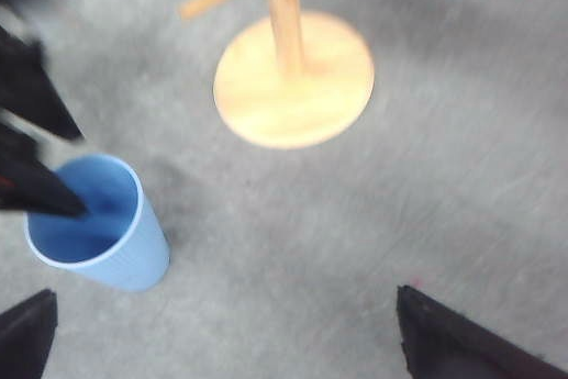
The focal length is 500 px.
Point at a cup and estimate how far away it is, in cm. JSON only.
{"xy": [118, 224], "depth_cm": 40.9}
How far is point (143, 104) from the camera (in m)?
0.504
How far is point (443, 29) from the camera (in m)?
0.477
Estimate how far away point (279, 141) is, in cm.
44.7
